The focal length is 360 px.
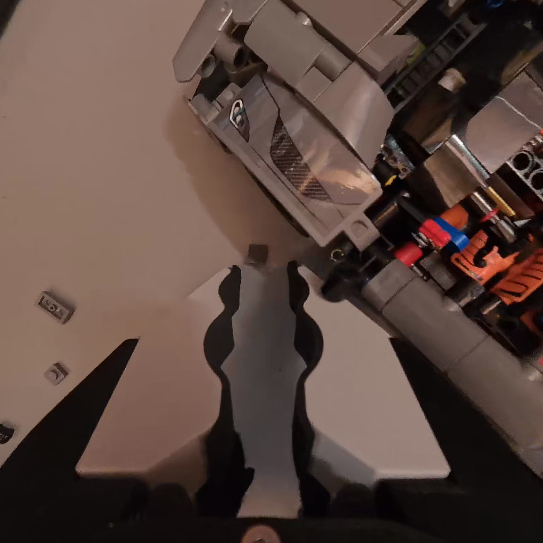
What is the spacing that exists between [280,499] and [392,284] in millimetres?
124

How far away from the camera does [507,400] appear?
8.4 centimetres

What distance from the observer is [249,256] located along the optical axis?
159 millimetres

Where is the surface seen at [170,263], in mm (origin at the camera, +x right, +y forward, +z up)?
(-46, 163, 3)

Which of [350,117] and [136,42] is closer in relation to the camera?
[350,117]

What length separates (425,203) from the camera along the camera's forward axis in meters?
0.113

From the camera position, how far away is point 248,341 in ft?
0.527

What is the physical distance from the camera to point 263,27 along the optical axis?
111mm

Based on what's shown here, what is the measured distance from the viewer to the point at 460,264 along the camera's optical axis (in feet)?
0.354

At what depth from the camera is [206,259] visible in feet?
0.530

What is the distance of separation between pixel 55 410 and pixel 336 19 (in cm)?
12.1

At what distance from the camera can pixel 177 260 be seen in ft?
0.534

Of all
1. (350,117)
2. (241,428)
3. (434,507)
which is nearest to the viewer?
(434,507)

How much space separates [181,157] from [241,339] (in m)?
0.086

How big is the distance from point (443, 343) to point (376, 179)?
0.162 feet

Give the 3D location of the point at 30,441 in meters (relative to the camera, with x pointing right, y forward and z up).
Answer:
(-0.046, 0.064, -0.033)

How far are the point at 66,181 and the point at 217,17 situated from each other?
0.321 ft

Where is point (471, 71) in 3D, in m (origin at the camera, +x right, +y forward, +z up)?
(0.057, 0.108, 0.056)

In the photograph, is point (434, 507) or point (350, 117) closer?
point (434, 507)

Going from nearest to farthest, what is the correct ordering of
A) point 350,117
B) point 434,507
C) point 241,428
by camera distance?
point 434,507, point 350,117, point 241,428

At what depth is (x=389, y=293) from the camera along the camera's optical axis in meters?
0.104

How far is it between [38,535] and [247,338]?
0.114 meters

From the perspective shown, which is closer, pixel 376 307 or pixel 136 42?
pixel 376 307
